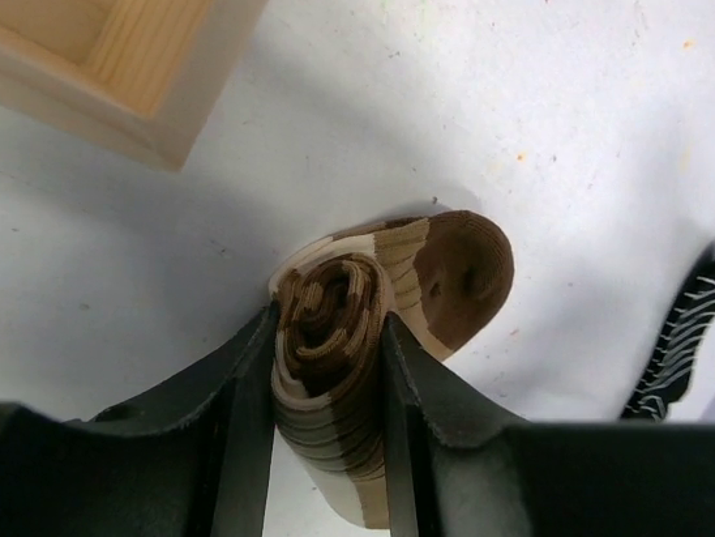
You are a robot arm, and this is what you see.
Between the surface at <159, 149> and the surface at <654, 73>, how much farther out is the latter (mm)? 154
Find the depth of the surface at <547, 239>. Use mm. 229
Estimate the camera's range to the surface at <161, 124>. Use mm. 66
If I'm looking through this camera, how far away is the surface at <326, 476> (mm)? 142
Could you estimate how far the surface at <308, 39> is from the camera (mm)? 124
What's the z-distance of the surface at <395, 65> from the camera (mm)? 142
